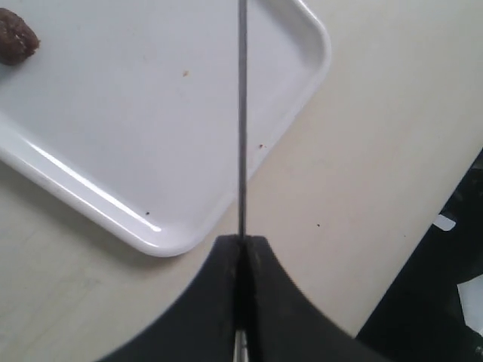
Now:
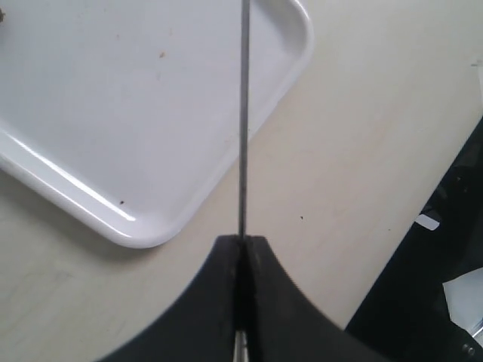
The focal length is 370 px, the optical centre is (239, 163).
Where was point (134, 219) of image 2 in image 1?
[160, 230]
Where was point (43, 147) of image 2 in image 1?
[75, 163]
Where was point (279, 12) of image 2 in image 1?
[297, 27]
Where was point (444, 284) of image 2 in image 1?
[458, 286]
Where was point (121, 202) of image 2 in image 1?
[147, 213]
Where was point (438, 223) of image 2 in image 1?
[454, 223]
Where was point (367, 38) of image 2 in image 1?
[384, 48]
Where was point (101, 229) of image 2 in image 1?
[129, 239]
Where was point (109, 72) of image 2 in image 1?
[135, 90]
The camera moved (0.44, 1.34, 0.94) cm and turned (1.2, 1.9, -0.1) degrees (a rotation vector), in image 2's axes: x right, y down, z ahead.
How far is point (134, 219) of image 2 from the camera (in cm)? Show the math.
In image 1: (160, 230)
Lens distortion: small
Corrected for the turn = (160, 230) rotated by (-1.2, -1.9, 0.1) degrees = (147, 238)
Disparity in y = 238 − 219 = 19 px
Pixels from centre = 238 − 163 = 75 px
Depth = (focal length × move down − pixels from centre × move ahead) ÷ disparity = (370 × 1.34 − 75 × 0.94) ÷ 19 = (495.8 − 70.5) ÷ 19 = 425.3 ÷ 19 = 22.4 cm
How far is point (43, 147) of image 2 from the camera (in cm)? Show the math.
In image 1: (75, 163)
Lens distortion: small
Corrected for the turn = (75, 163) rotated by (-1.2, -1.9, 0.1) degrees = (60, 171)
Disparity in y = 171 − 147 = 24 px
Pixels from centre = 171 − 163 = 8 px
Depth = (focal length × move down − pixels from centre × move ahead) ÷ disparity = (370 × 1.34 − 8 × 0.94) ÷ 24 = (495.8 − 7.52) ÷ 24 = 488.28 ÷ 24 = 20.3 cm
